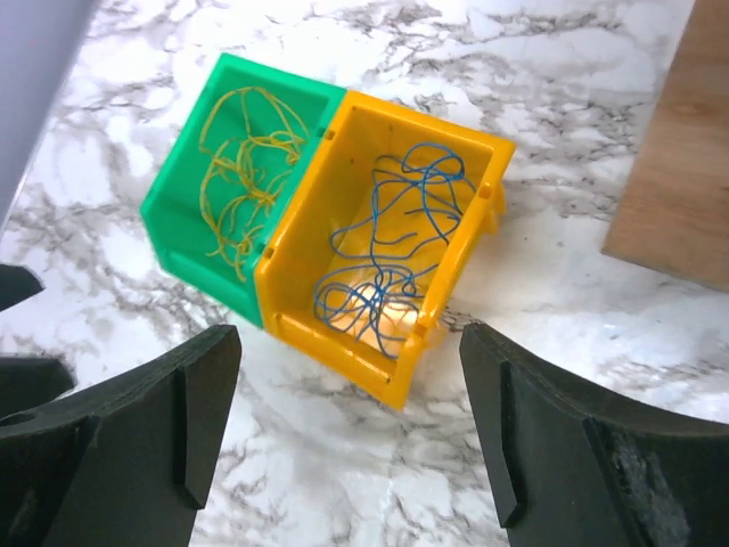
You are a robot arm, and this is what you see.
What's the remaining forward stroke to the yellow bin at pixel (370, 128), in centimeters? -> 20.2cm
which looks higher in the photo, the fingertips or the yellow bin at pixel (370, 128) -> the yellow bin at pixel (370, 128)
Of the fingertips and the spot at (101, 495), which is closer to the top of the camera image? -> the fingertips
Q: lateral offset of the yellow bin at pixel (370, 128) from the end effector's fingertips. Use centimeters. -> right by 1.0cm
